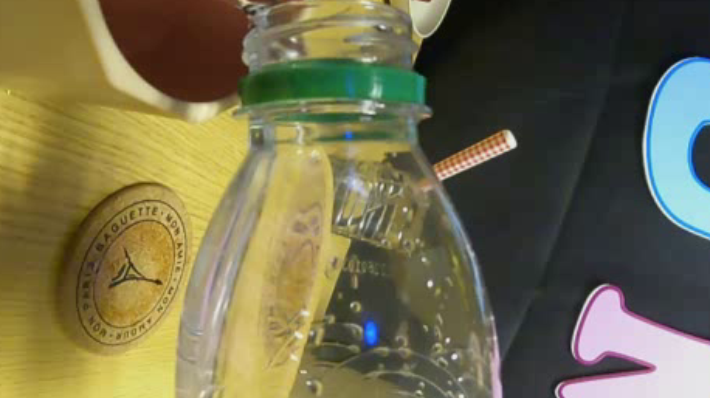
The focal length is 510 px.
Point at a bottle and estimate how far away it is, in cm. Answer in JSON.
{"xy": [337, 341], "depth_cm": 7.9}
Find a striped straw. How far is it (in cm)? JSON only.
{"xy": [475, 152], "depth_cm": 31.8}
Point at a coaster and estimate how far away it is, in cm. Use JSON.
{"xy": [127, 267], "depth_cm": 24.0}
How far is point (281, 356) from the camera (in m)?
0.079
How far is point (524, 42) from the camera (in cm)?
63.1
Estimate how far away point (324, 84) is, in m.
0.076
